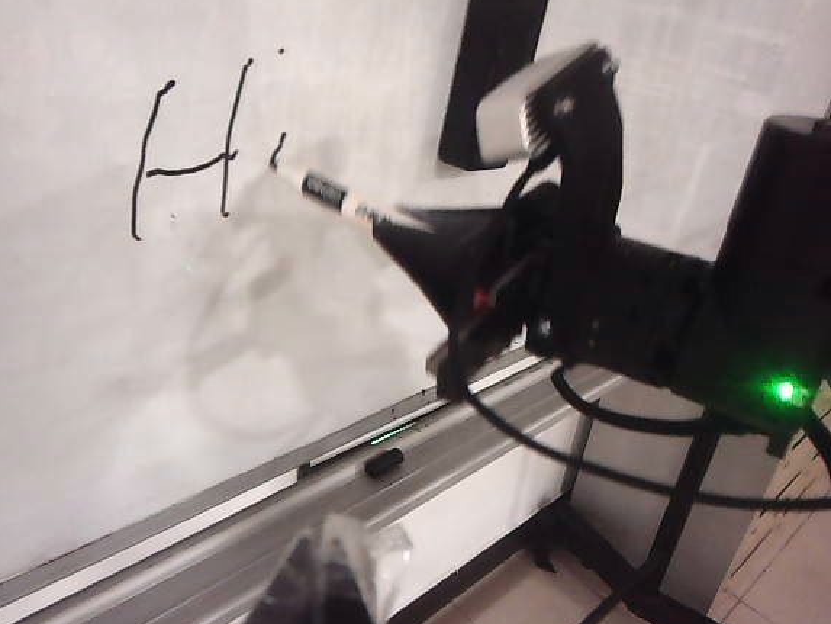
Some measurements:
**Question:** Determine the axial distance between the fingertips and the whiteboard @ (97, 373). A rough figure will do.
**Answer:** 23cm

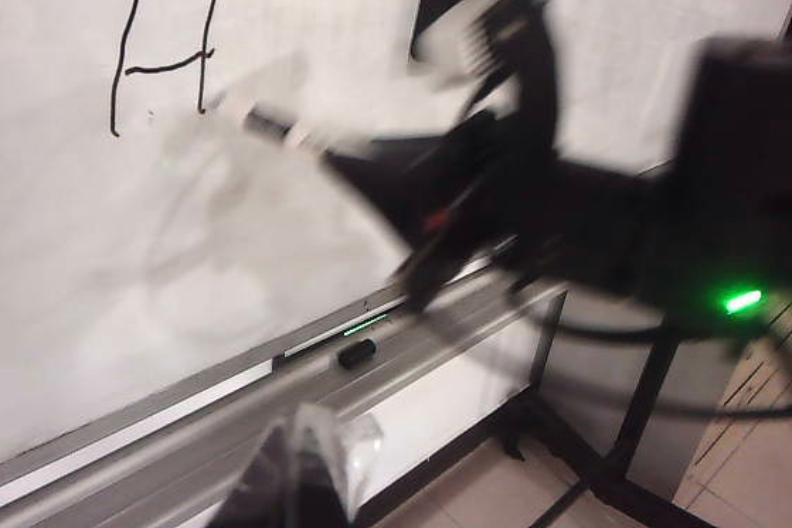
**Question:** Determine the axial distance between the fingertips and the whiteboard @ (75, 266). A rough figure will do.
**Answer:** 23cm

